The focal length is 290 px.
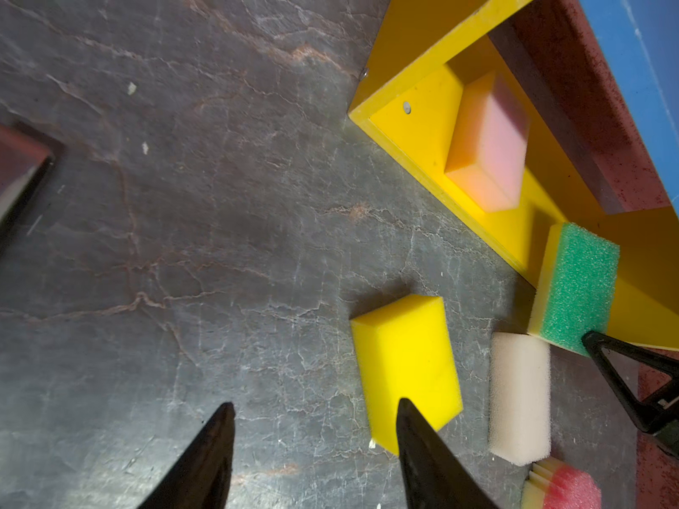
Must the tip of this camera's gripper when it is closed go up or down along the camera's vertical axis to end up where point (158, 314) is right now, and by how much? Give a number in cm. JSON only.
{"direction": "up", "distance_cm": 2.1}

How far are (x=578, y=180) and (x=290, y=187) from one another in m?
0.470

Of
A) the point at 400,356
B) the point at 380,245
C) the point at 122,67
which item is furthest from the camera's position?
the point at 380,245

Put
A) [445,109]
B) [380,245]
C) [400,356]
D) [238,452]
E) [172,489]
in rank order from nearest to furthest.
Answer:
[172,489], [238,452], [400,356], [380,245], [445,109]

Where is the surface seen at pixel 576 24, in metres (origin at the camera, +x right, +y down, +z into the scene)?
(0.308, -0.282, 0.401)

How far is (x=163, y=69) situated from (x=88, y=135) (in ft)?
0.170

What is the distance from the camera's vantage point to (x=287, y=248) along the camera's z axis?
0.185m

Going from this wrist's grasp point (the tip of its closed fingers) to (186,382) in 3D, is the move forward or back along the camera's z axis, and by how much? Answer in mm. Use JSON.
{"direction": "forward", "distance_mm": 52}

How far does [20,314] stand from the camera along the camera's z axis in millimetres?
110

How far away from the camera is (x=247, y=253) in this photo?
0.169 m

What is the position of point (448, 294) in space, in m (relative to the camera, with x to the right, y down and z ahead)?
(0.102, 0.035, 0.281)

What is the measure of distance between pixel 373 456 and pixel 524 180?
324 mm

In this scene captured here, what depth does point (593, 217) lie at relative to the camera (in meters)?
0.479

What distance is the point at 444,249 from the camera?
282mm

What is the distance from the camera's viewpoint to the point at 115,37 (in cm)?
13.7

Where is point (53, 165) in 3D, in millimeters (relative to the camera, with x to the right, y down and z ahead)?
(-130, -38, 119)

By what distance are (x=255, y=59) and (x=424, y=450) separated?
0.210 metres

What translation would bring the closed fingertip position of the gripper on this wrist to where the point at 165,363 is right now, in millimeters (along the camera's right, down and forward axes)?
(-81, 2, 47)

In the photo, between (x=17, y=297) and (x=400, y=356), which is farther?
(x=400, y=356)

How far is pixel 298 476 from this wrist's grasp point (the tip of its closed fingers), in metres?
0.118

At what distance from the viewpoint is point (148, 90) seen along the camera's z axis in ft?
0.472

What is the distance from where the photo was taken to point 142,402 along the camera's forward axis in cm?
13.4

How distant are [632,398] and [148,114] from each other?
421 mm

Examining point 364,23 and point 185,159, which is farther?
point 364,23

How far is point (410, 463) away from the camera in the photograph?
8.3 centimetres

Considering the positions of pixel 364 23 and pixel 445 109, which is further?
pixel 445 109

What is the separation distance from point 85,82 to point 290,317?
0.157 metres
